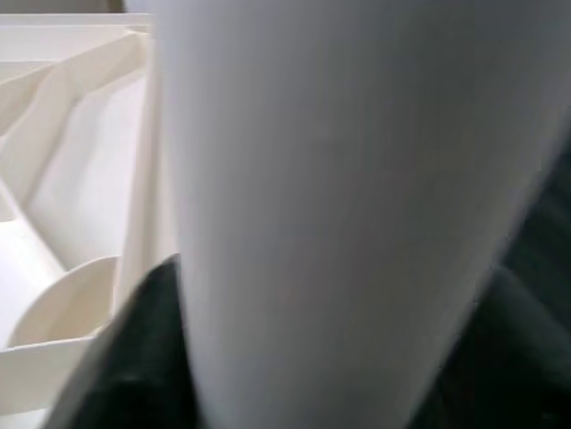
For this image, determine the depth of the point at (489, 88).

3.9 cm

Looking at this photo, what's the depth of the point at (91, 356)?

5.7 cm

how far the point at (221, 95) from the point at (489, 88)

2.6 cm

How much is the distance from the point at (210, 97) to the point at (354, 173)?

1.7 cm

